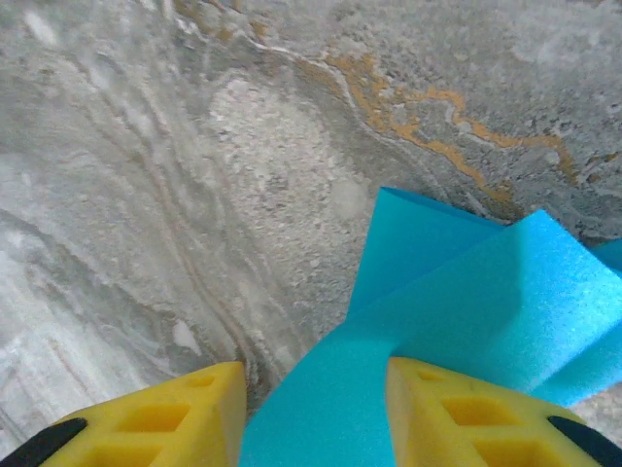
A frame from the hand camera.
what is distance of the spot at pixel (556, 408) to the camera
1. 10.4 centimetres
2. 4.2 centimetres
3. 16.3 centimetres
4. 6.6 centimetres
4.
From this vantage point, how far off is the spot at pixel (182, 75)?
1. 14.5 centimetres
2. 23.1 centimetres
1.
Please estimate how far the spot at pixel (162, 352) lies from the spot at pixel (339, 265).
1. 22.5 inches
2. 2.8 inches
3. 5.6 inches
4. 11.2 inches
3.
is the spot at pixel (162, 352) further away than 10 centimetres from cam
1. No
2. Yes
2.
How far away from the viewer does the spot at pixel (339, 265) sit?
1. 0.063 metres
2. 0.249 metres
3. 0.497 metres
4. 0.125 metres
4.
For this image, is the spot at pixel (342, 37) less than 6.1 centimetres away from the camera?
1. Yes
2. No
2.
